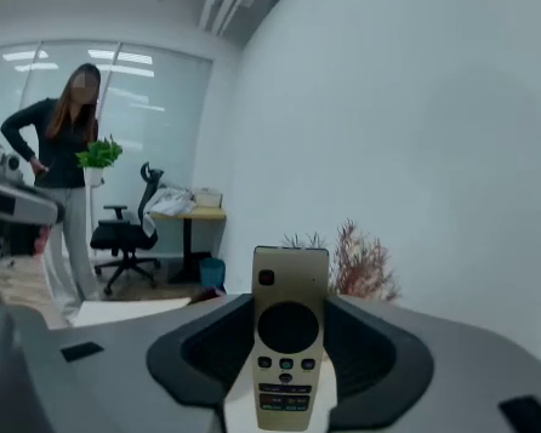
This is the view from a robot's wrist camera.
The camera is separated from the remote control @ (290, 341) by 10.2 cm.
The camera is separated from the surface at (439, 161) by 24.1 cm.
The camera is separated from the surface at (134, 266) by 156.2 cm.
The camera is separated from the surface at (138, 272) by 157.6 cm.
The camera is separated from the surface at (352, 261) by 34.1 cm.
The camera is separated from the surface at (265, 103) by 94.4 cm.
